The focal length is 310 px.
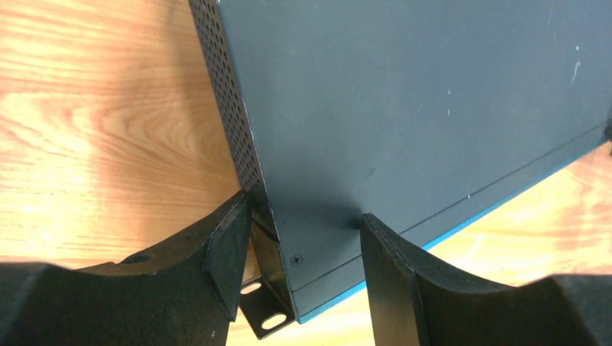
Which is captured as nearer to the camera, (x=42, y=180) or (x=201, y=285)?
(x=201, y=285)

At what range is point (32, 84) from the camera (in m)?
0.116

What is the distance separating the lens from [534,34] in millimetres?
191

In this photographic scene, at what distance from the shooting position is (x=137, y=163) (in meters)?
0.138

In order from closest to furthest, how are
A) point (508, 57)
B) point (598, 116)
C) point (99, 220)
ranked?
point (99, 220), point (508, 57), point (598, 116)

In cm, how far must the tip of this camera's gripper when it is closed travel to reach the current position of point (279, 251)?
2.4

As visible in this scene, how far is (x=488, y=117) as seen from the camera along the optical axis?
0.187m

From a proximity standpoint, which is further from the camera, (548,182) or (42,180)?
(548,182)

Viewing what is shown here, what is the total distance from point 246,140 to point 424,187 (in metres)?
0.102

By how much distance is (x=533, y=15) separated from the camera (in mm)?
187

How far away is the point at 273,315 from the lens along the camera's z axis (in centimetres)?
14.5

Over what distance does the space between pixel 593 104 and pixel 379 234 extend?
266 mm

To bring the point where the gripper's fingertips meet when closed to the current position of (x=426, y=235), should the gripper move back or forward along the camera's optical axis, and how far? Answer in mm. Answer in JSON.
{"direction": "forward", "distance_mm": 33}

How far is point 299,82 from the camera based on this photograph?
4.79 inches

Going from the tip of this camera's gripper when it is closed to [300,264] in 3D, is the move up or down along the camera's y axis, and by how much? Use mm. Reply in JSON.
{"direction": "down", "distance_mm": 21}

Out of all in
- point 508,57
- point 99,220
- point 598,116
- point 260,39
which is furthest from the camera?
point 598,116

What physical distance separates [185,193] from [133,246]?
0.108 feet

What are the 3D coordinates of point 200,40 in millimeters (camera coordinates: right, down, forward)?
(-49, -60, 136)

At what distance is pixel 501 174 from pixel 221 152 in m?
0.182

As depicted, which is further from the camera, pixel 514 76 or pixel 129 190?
pixel 514 76

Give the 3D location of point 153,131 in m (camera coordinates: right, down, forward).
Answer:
(-0.071, -0.020, 0.139)

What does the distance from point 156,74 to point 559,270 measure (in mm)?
484

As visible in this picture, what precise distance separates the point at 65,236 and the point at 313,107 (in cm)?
11.7

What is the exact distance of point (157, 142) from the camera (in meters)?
0.140

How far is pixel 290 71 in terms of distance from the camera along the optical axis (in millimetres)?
119

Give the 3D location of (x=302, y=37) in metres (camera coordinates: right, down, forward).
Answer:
(-0.004, -0.053, 0.118)

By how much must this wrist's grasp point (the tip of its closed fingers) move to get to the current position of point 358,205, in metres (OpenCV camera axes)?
(0.023, -0.004, 0.000)
